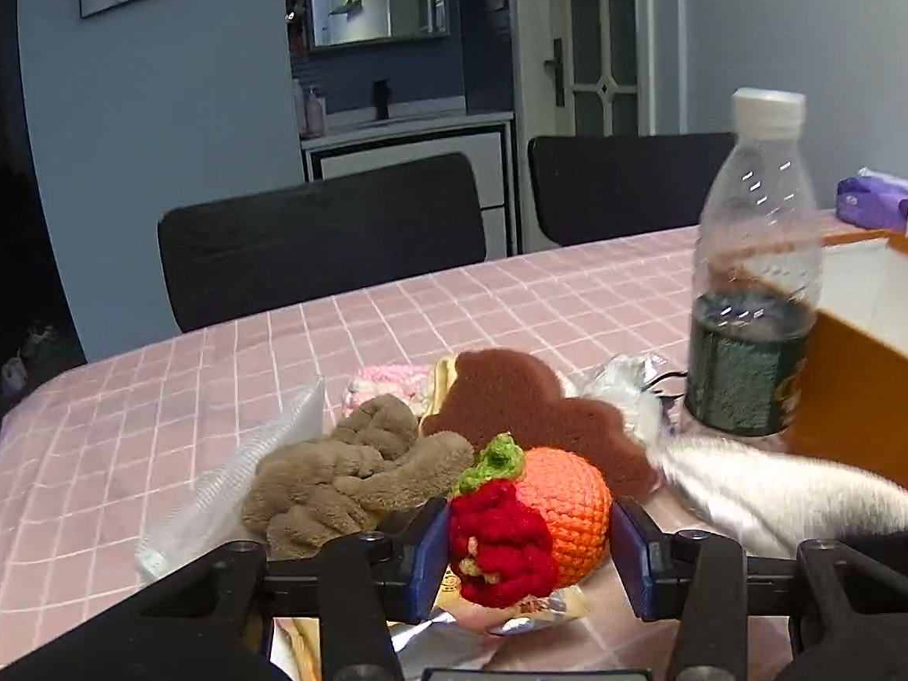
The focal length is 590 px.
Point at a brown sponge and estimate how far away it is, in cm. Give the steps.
Position in the image: (535, 410)
Edge pixels: (452, 385), (645, 451)
Size in the image = √((645 - 452)² + (451 - 385)²) = 204 px
Real size ≈ 10.5 cm
Distance from the camera = focal length × real size / size in the image = 590 × 10.5 / 204 = 30.4 cm
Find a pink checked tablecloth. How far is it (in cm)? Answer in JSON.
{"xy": [144, 398], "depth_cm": 46.2}
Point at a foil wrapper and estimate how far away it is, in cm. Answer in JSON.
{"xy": [511, 621], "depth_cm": 24.4}
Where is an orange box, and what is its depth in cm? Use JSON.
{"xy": [902, 414], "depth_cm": 24.3}
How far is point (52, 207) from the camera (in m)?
1.341
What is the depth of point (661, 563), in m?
0.108
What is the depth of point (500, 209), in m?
2.203
